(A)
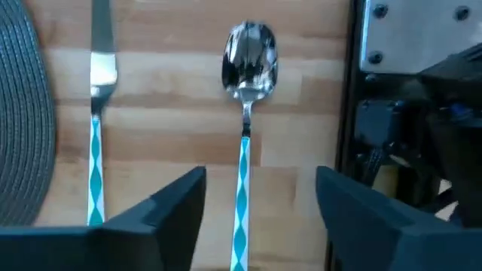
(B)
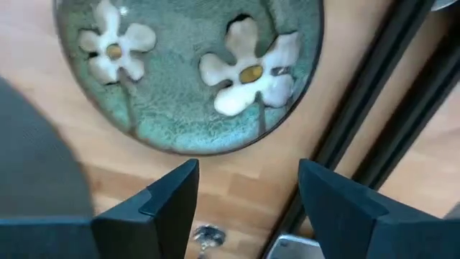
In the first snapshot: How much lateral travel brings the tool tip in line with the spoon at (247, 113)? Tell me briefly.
Approximately 0.006 metres to the left.
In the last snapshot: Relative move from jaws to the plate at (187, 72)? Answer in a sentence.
Go 0.050 metres to the left, 0.029 metres up and 0.127 metres forward.
